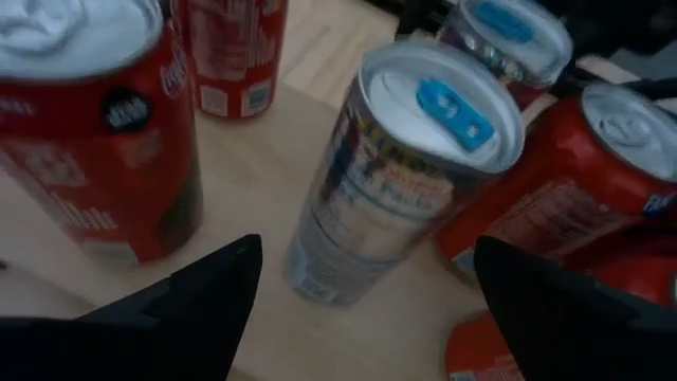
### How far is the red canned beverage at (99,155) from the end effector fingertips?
roughly 8.9 cm

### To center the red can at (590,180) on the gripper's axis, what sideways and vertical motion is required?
right 9.1 cm and up 1.3 cm

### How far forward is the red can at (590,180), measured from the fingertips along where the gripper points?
roughly 3.5 cm

